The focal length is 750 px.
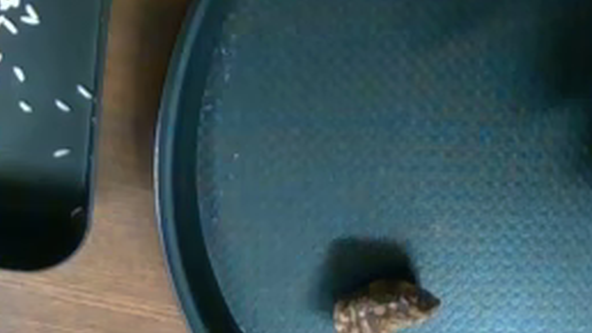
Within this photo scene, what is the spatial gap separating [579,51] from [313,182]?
123 mm

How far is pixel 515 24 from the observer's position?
12.12 inches

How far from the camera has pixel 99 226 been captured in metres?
0.323

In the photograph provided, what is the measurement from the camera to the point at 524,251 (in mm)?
341

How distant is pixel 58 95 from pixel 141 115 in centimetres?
3.5

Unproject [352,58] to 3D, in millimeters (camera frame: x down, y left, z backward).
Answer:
(-44, -23, -306)

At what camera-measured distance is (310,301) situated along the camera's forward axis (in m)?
0.340

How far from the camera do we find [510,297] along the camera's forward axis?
0.348 meters

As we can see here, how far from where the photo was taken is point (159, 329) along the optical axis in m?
0.341

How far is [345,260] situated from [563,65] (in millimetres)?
124

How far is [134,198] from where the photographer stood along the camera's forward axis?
0.320 metres

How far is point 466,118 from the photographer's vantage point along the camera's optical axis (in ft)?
1.046

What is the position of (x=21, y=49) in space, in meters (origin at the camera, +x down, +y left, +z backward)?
(-0.047, 0.110, -0.294)

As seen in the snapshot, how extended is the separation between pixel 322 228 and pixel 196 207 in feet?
0.184

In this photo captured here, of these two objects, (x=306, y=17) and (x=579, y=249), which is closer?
(x=306, y=17)

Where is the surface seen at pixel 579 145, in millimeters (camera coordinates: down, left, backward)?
(-9, -122, -327)

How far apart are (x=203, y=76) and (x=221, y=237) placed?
7.2 cm

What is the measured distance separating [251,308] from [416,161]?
0.099 m

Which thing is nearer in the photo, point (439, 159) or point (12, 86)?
point (12, 86)

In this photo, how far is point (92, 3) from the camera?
11.47 inches
